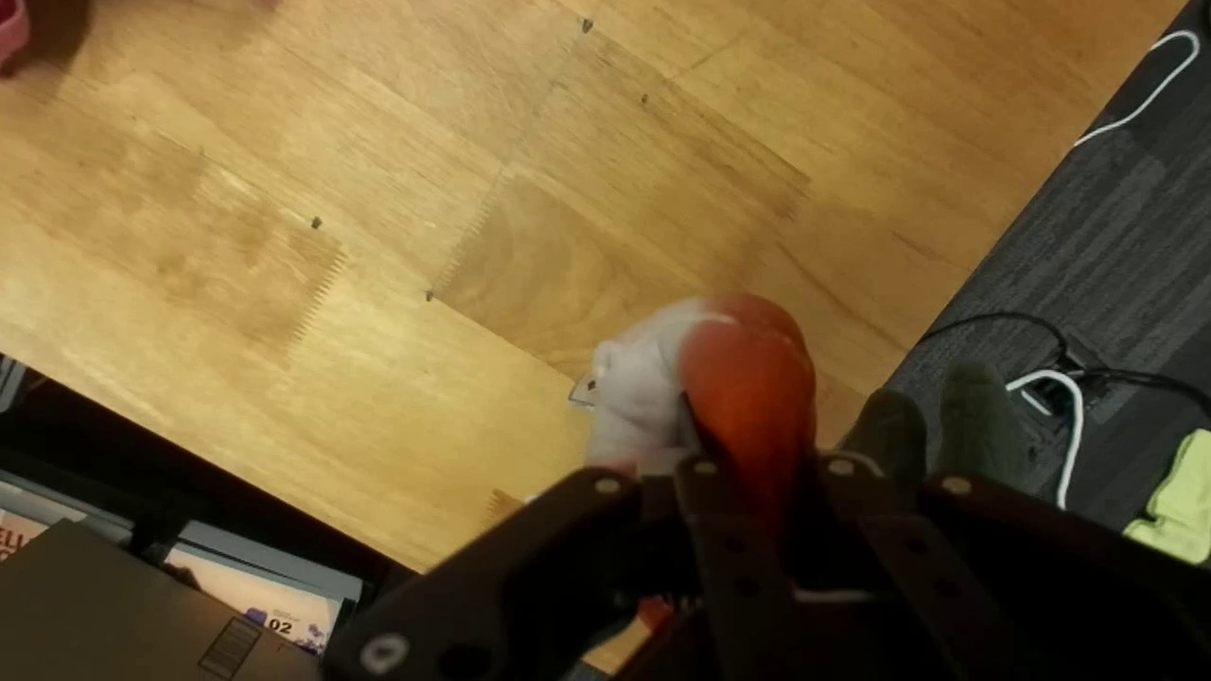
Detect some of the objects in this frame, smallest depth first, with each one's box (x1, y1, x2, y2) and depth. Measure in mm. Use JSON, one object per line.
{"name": "book", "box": [0, 471, 133, 545], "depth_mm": 762}
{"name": "book", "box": [165, 542, 342, 654], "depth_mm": 785}
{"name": "black cable", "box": [1068, 367, 1211, 419], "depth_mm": 1388}

